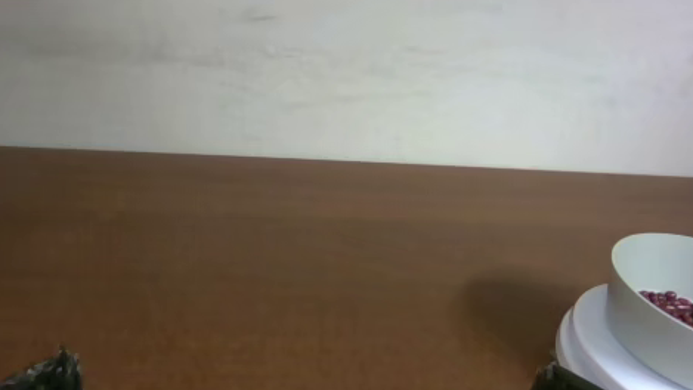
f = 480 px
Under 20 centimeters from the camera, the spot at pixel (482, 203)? Nope.
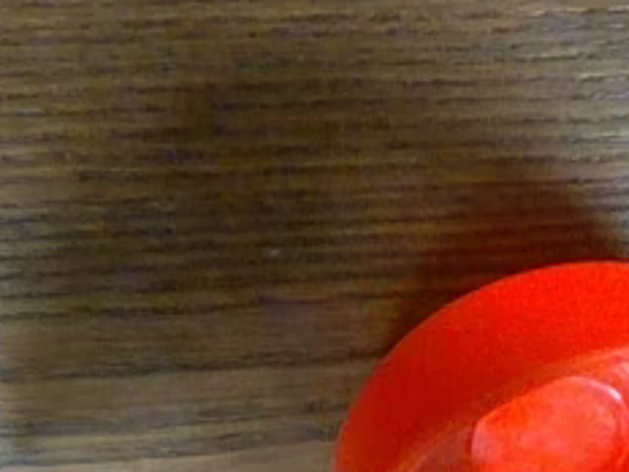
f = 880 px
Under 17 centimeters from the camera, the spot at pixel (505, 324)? Yep.
